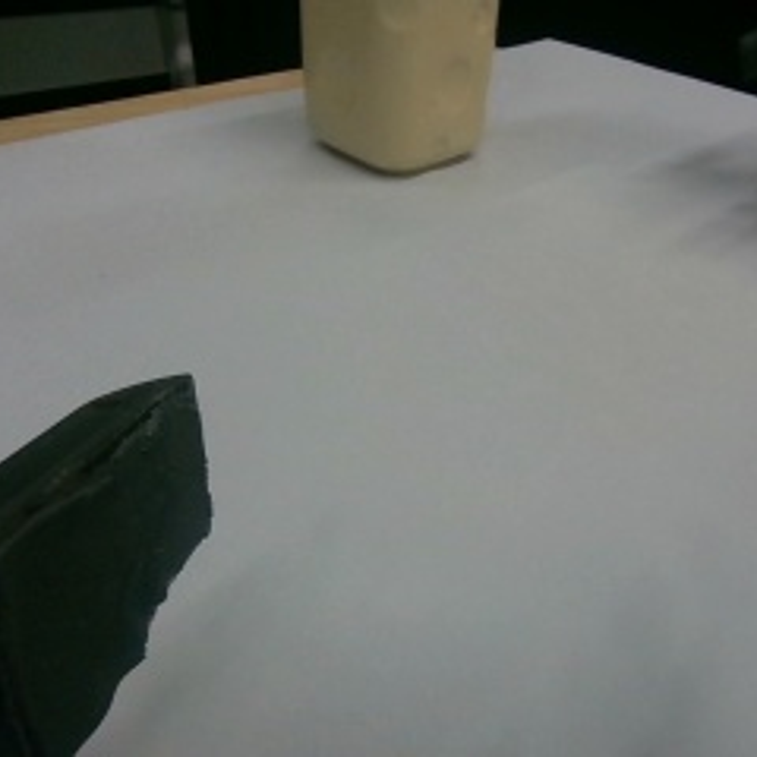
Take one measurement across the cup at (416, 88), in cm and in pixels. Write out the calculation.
Real size ≈ 10.0 cm
Edges: (304, 88), (487, 88)
Size in pixels = 487 - 304 = 183 px
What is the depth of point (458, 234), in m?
0.330
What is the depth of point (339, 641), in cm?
16.0
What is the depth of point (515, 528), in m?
0.191
